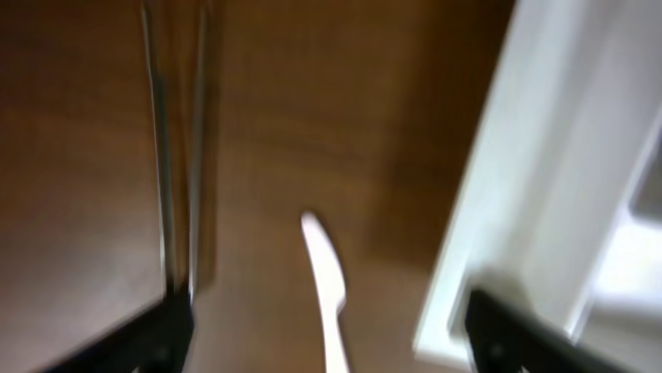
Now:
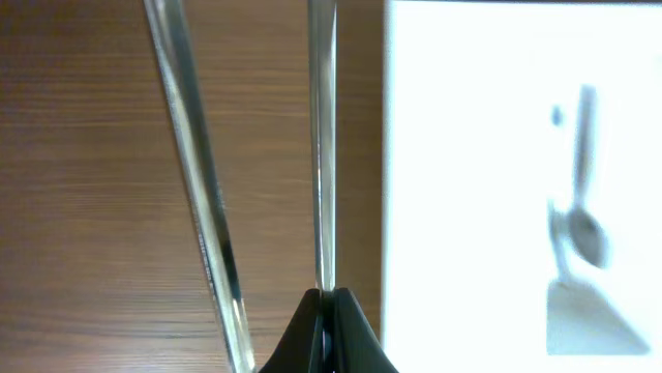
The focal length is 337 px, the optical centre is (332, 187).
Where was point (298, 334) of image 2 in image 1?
on the gripper
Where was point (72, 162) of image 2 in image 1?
out of view
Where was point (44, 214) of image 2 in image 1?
out of view
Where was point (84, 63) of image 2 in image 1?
out of view
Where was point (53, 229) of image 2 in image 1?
out of view
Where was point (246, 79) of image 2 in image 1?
out of view
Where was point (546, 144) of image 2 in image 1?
out of view
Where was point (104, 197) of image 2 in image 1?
out of view
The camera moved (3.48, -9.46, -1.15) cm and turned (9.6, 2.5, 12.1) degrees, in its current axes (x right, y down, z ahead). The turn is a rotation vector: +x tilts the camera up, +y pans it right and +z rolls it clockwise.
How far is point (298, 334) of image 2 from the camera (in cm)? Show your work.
Match in image 1: it moves with the camera, so can't triangulate
Depth by eye ≈ 6.7 cm
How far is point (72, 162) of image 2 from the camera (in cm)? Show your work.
Match in image 1: out of view, so can't triangulate
Depth by eye ≈ 25.1 cm
